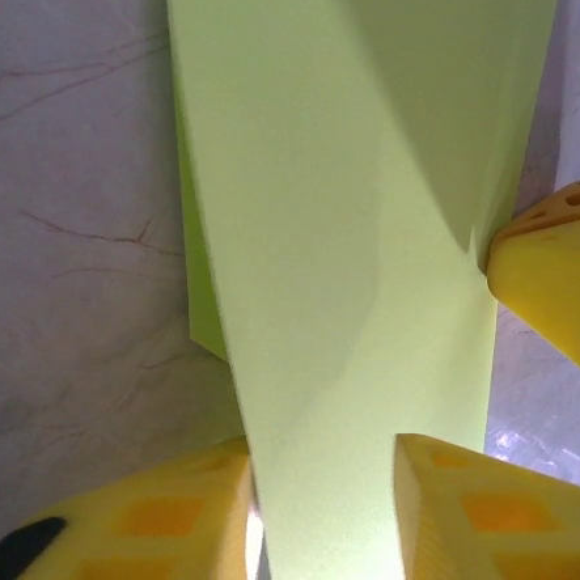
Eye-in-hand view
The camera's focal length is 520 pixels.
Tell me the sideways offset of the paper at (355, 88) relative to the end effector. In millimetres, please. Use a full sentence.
The left/right gap between the gripper fingers and the paper at (355, 88) measures 5 millimetres to the right.
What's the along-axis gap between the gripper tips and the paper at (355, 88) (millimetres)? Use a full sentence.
Projected onto the approach axis, the distance from the fingertips to the paper at (355, 88) comes to 31 millimetres.
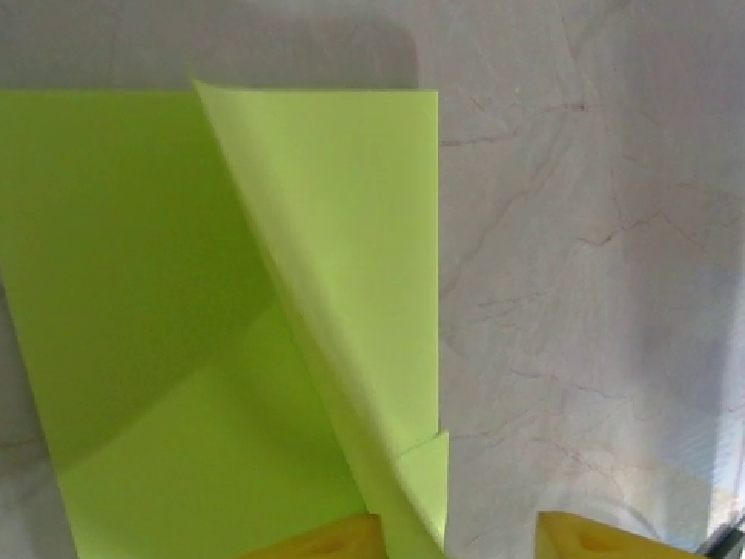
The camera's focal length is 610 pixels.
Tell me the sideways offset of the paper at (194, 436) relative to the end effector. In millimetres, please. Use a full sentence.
The left/right gap between the gripper fingers and the paper at (194, 436) measures 53 millimetres to the left.
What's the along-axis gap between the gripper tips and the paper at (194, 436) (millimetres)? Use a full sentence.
Projected onto the approach axis, the distance from the fingertips to the paper at (194, 436) comes to 30 millimetres.
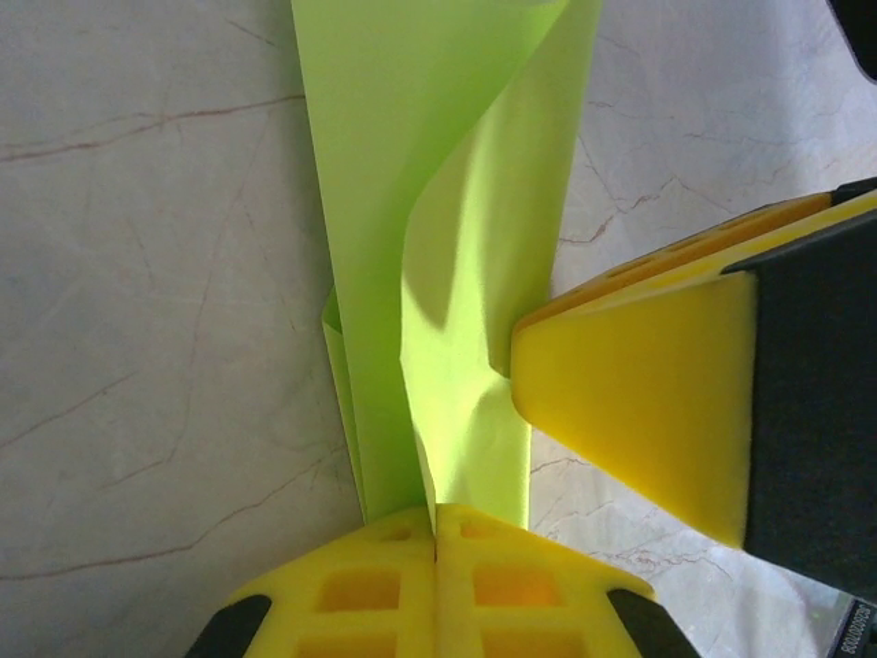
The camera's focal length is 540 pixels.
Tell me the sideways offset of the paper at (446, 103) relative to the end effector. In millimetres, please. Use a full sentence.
The left/right gap between the gripper fingers and the paper at (446, 103) measures 2 millimetres to the right.
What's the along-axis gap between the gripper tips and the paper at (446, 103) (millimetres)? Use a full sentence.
Projected onto the approach axis, the distance from the fingertips to the paper at (446, 103) comes to 35 millimetres.
